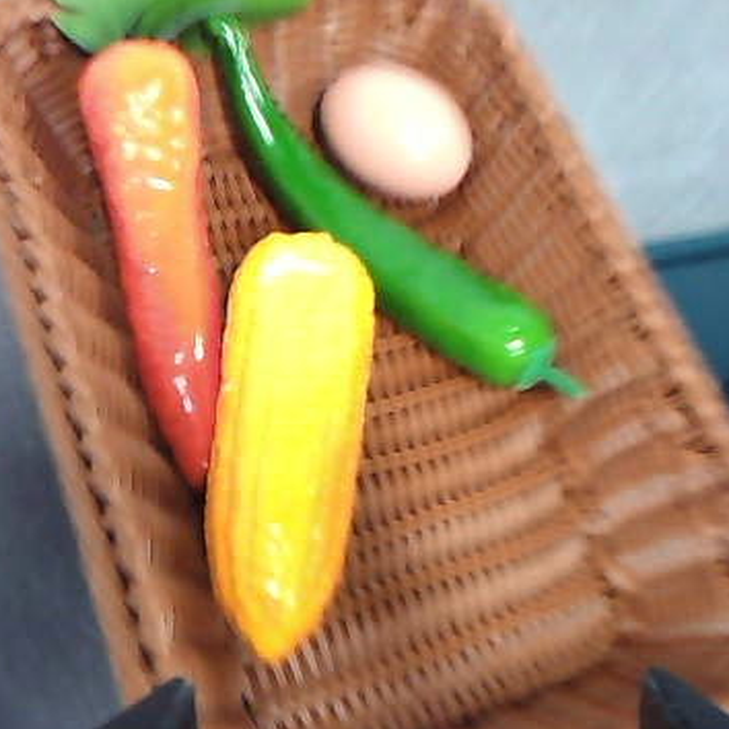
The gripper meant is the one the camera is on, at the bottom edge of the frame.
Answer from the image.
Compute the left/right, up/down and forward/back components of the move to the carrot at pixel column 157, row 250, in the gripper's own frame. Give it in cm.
8.3 cm to the left, 3.5 cm up and 19.1 cm forward
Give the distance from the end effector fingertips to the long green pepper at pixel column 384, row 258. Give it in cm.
23.7 cm
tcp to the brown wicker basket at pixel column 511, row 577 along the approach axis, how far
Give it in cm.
18.5 cm
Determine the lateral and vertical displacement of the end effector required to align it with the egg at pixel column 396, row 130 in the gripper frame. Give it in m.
0.010 m to the left and 0.069 m up
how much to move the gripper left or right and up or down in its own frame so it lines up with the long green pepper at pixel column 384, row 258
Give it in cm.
1.4 cm to the left and 2.7 cm up
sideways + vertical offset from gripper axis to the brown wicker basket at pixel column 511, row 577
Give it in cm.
3.0 cm to the right and 7.6 cm down
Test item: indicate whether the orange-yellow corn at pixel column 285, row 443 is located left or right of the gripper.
left
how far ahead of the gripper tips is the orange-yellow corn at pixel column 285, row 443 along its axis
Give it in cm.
15.3 cm
